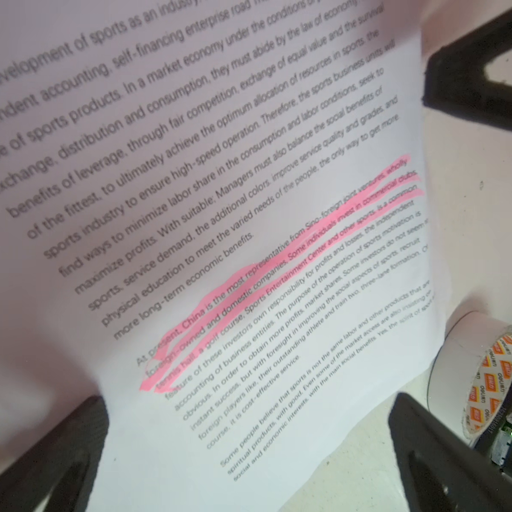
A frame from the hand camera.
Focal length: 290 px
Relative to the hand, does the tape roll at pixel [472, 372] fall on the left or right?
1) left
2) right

2

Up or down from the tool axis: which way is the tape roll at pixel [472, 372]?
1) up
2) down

2

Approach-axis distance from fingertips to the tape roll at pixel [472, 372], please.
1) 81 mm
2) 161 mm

1

